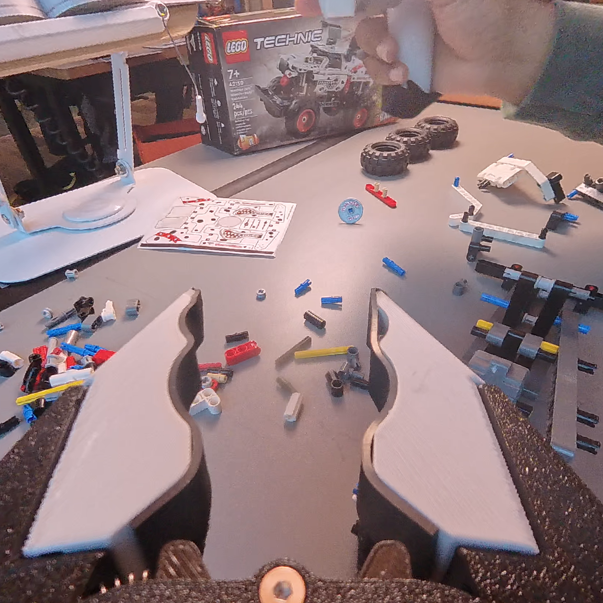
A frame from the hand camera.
(1) Is the spot at pixel (231, 269) more in the foreground than the spot at pixel (265, 164)? Write 1 for yes and 0 for no.
Solution: 1
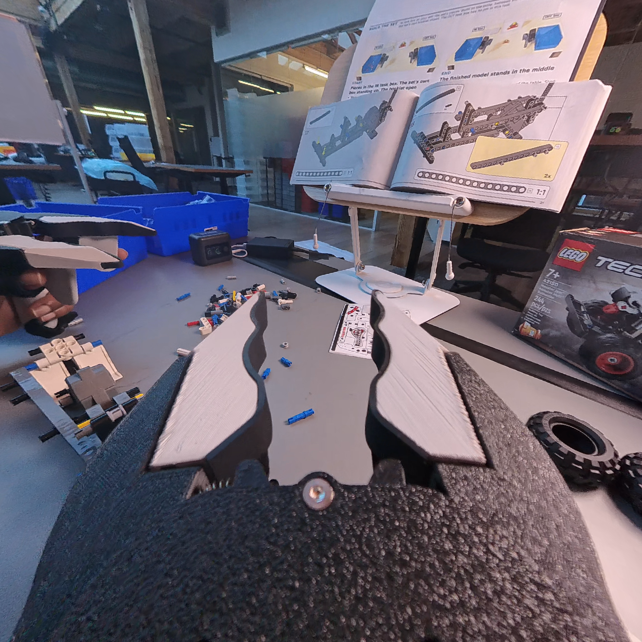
(2) Is the spot at pixel (89, 29) more in the foreground than the spot at pixel (497, 486)? Write 1 for yes and 0 for no.
Solution: 0
